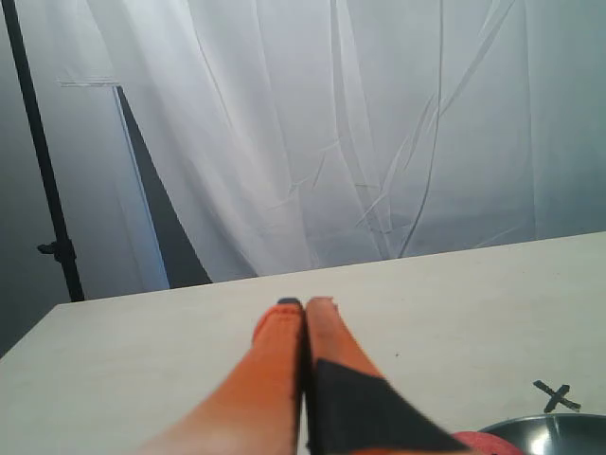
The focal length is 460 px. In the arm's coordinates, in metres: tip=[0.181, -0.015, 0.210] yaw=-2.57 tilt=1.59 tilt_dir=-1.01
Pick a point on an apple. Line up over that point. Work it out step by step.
Apple: pixel (488, 442)
Going straight down, the gripper lands: below the picture
Gap right in the picture ~ 0.105 m
Gap up in the picture ~ 0.158 m
Picture right, in the arm's axes = (cos(yaw), sin(yaw)) = (cos(-2.57), sin(-2.57)) = (-0.841, -0.541)
Picture up, in the arm's axes = (-sin(yaw), cos(yaw)) = (0.541, -0.841)
Move = gap right * picture right + gap up * picture up = 0.105 * (-0.841, -0.541) + 0.158 * (0.541, -0.841) = (-0.003, -0.190) m
Target = tip + move = (0.181, -0.015) + (-0.003, -0.190) = (0.178, -0.205) m
Distance to move = sqrt((-0.003)**2 + (-0.190)**2) = 0.190 m
Lined up to begin with (within 0.02 m)? 0.190 >= 0.02, so no
